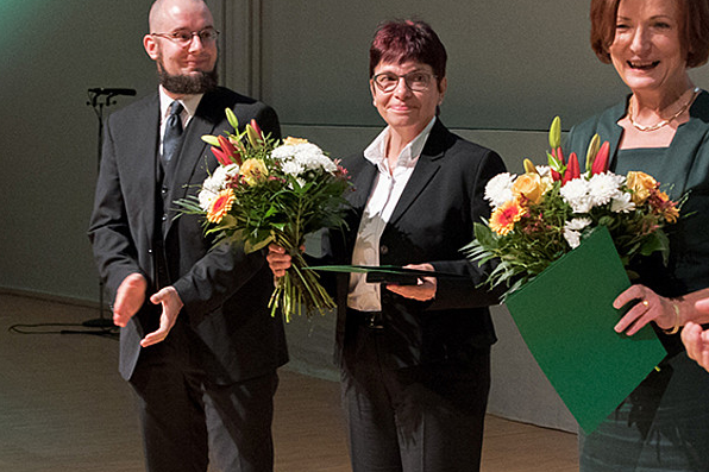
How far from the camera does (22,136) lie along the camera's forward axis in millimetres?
13230

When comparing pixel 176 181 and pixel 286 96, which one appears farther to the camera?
pixel 286 96

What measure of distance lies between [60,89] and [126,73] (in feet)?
3.68

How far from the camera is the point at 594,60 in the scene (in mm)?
7893

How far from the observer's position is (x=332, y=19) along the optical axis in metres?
9.93

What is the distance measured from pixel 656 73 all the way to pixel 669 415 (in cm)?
72

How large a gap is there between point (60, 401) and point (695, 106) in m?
6.01

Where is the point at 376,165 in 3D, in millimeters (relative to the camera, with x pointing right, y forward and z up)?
(57, 3347, 182)

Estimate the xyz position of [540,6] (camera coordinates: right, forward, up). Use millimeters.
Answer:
(1177, 8178, 1449)

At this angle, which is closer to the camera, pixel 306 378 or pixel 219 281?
pixel 219 281

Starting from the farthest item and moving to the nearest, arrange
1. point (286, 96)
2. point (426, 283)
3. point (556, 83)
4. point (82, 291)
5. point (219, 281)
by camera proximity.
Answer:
point (82, 291), point (286, 96), point (556, 83), point (219, 281), point (426, 283)

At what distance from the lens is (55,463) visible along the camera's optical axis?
254 inches

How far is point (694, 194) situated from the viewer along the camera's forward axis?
2661mm

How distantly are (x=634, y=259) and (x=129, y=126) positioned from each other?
1.74 m

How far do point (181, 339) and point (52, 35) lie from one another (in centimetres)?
971

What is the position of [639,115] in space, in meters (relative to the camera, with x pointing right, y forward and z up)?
(0.63, 2.84, 0.26)

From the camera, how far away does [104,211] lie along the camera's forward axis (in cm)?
381

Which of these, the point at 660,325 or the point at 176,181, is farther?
the point at 176,181

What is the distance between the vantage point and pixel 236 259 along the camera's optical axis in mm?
3556

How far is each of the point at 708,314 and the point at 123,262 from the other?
180 centimetres

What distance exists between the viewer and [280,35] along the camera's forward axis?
411 inches

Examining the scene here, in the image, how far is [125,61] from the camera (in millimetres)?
11928

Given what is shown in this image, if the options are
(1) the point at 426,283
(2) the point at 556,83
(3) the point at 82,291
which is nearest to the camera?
(1) the point at 426,283
